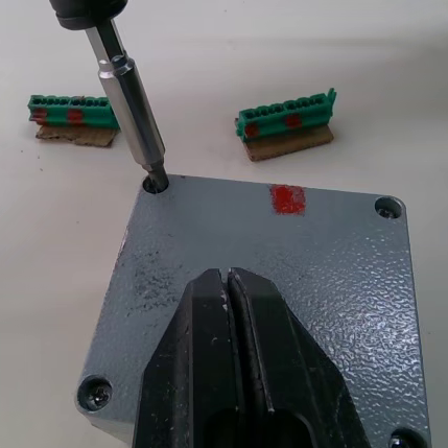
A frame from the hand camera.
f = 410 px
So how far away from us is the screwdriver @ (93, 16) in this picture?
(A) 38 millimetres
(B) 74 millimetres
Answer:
B
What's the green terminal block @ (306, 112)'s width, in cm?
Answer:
1.2 centimetres
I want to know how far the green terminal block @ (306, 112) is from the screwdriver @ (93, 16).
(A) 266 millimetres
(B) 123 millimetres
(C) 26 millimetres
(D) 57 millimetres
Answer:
B
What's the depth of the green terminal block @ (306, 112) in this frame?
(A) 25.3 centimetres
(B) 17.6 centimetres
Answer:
B
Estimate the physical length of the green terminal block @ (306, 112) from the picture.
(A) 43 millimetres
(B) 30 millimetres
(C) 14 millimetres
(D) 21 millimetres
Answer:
A
